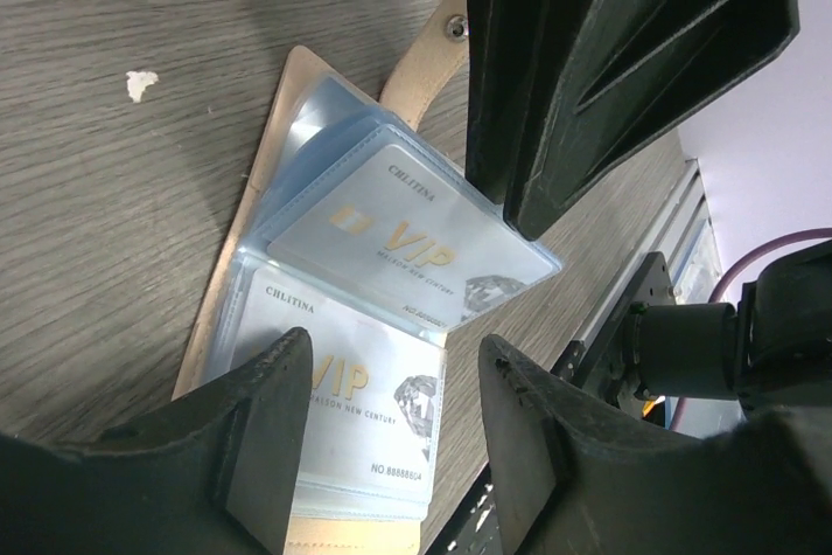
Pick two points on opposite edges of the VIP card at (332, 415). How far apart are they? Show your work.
Physical size ≈ 5.6 cm
Opposite edges: (322, 486), (349, 307)
Size in the image = √((349 − 322)² + (486 − 307)²) = 181 px
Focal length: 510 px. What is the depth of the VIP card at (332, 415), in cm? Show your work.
Depth = focal length × physical size ÷ size in the image = 510 × 5.6 ÷ 181 = 15.8 cm
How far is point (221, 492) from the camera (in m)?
0.073
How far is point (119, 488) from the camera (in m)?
0.049
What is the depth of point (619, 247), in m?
0.371
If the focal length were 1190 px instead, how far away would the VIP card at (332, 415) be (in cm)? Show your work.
Depth = focal length × physical size ÷ size in the image = 1190 × 5.6 ÷ 181 = 36.8 cm
